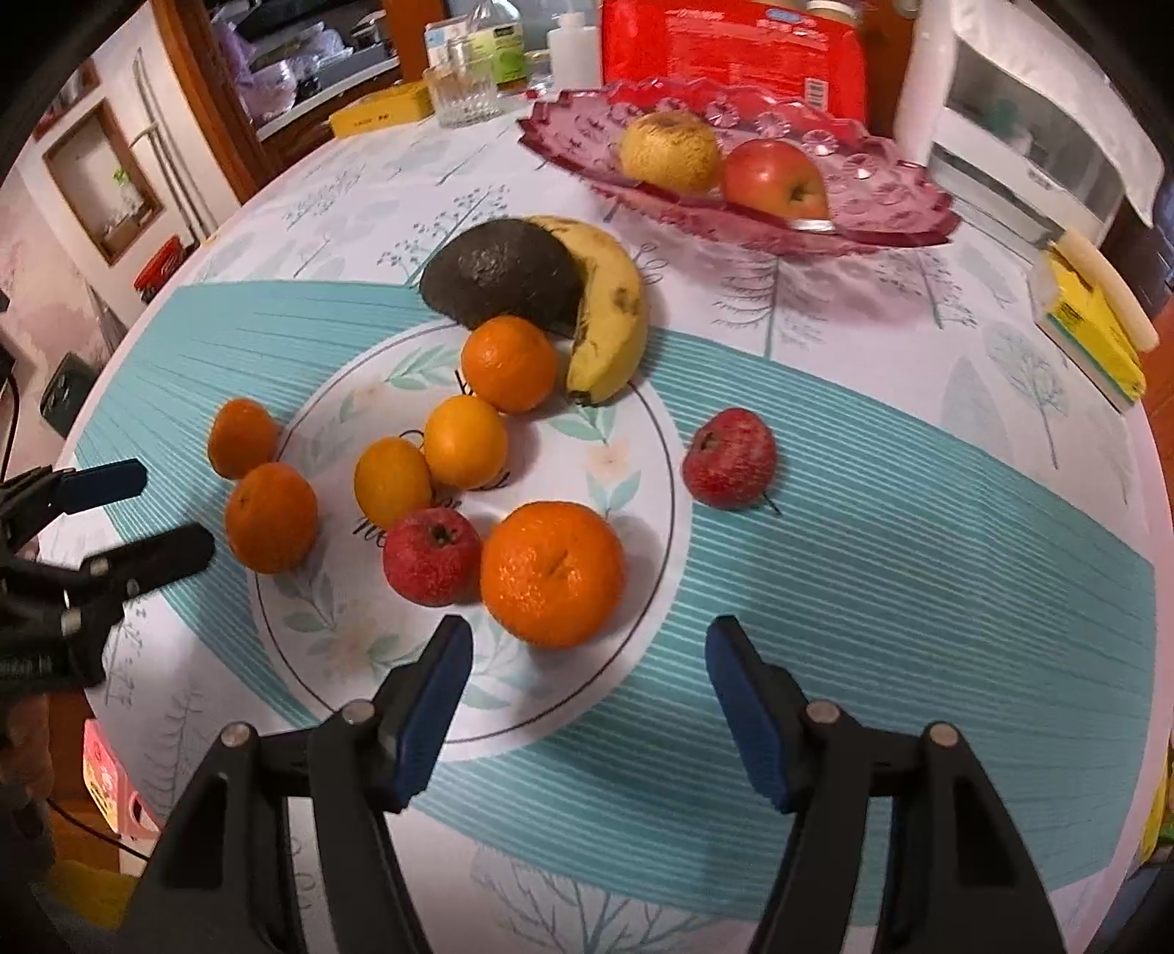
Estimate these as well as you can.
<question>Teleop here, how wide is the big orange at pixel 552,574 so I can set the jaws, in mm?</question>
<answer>Probably around 43 millimeters.</answer>
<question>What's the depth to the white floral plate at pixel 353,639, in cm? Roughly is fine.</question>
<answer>Depth: 15 centimeters.</answer>
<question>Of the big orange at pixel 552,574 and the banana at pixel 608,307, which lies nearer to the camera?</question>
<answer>Going with the big orange.</answer>
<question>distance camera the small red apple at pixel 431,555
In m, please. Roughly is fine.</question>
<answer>0.13 meters.</answer>
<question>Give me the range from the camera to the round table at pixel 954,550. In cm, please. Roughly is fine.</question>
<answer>Approximately 15 centimeters.</answer>
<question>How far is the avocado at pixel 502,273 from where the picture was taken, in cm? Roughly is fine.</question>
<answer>The camera is 17 centimeters from the avocado at pixel 502,273.</answer>
